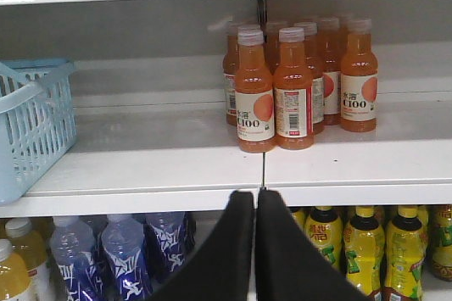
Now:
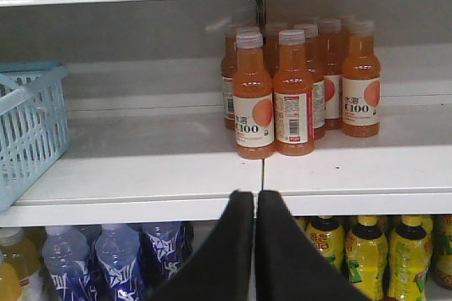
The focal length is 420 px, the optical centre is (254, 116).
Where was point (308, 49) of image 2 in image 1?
[307, 46]
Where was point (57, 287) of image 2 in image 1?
[64, 276]
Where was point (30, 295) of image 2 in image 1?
[38, 286]
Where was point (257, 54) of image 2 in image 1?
[258, 51]
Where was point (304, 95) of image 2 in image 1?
[303, 91]
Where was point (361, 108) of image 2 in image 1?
[359, 104]
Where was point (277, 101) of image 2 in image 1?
[278, 96]
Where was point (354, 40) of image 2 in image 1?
[351, 37]
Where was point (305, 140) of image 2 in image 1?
[305, 134]
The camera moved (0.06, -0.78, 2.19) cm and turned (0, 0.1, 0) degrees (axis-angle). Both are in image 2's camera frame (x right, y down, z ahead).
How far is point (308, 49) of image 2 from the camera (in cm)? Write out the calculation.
Same point in image 1: (307, 46)
Lens distortion: small
Corrected for the turn = (307, 46) rotated by (0, -0.1, 0) degrees = (306, 46)
Parallax in y = 46 - 49 = -3 px, too small to triangulate
Depth ≈ 66.4 cm
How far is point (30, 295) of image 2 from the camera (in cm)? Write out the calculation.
Same point in image 1: (38, 286)
Lens distortion: small
Corrected for the turn = (38, 286) rotated by (0, -0.1, 0) degrees = (37, 286)
Parallax in y = 286 - 295 = -9 px, too small to triangulate
Depth ≈ 72.1 cm
